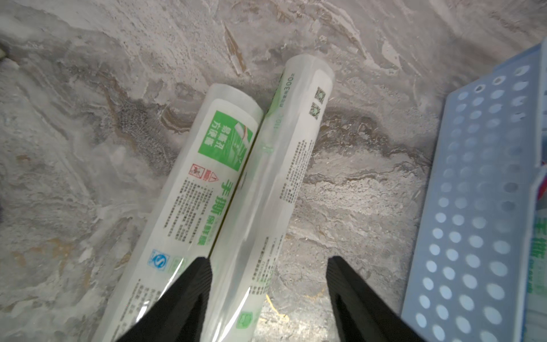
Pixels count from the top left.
Along the viewing direction, how far away is point (x=291, y=171) (millimetres)? Reply in plain English.

The camera is 141 mm from point (x=291, y=171).

When you look at this picture and think about how far things are from the camera, which would you say is nearer, point (x=82, y=133) or point (x=413, y=81)? Reply in plain English.

Point (x=82, y=133), it seems.

I'd like the distance from the camera to point (x=99, y=189). (in millimetres) Reply in plain English.

About 154 mm from the camera.

In three-dimensional space, how far apart are point (x=359, y=102) and point (x=321, y=76) (millimetres)? Reply in plain English.

Estimated: 81 mm.

what depth is point (x=45, y=322) at
(in millimetres) Reply in plain English.

About 136 mm.

